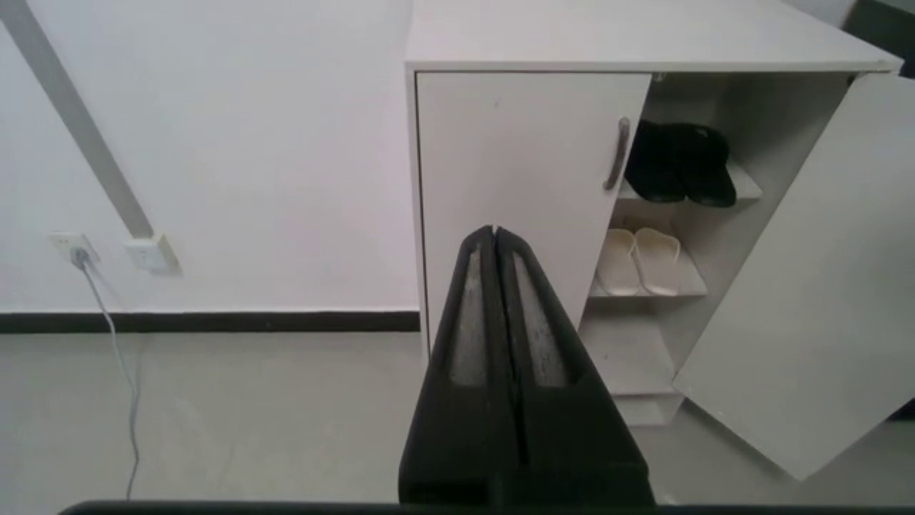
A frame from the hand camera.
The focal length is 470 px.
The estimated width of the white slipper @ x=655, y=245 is 0.09 m.
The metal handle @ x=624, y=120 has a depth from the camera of 0.56 m.
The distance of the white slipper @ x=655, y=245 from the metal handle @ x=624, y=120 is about 0.47 m.
